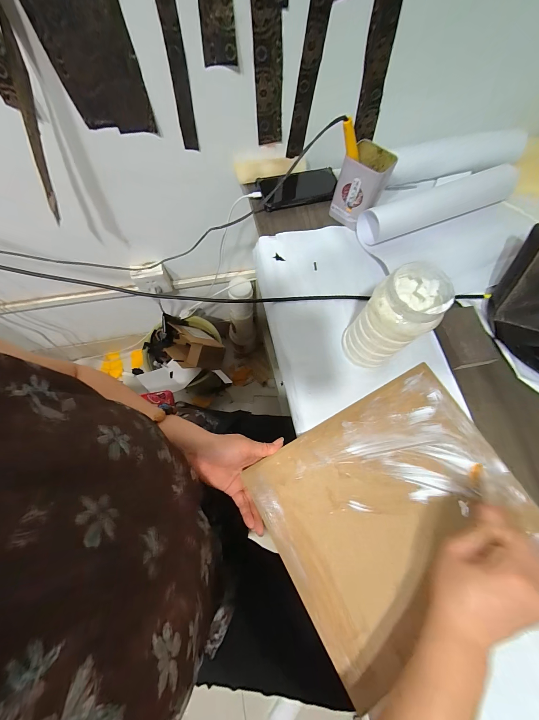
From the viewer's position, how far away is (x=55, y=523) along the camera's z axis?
168 mm

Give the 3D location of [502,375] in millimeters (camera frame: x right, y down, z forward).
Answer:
(379, 25, 438)

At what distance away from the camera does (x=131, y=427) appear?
0.265 m

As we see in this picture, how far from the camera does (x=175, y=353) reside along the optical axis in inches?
35.47

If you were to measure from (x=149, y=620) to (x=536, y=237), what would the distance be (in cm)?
67.7

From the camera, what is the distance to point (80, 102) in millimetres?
417

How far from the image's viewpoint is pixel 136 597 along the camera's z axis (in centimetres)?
19.1

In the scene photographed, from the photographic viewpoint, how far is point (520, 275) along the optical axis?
1.412 feet

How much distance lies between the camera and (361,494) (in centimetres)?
36.1

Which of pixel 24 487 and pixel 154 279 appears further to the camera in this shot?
pixel 154 279

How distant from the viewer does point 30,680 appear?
0.413 ft

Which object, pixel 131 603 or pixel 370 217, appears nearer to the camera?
pixel 131 603

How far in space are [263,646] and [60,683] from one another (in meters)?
0.408

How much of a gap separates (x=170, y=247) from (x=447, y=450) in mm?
701

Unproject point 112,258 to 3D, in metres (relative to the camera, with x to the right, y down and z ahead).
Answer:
(-0.390, -0.252, 0.671)

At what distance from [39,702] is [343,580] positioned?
30.5cm

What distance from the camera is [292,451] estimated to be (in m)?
0.378

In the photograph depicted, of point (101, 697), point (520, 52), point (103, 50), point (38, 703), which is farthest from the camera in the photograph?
point (520, 52)

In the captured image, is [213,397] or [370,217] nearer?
[370,217]

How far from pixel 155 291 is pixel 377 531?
77.1 centimetres

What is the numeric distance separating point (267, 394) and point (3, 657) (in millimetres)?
1020

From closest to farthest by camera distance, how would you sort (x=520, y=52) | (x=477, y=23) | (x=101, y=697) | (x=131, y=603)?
1. (x=101, y=697)
2. (x=131, y=603)
3. (x=477, y=23)
4. (x=520, y=52)

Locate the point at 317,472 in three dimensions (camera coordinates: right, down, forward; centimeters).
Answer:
(6.6, 15.4, 36.8)
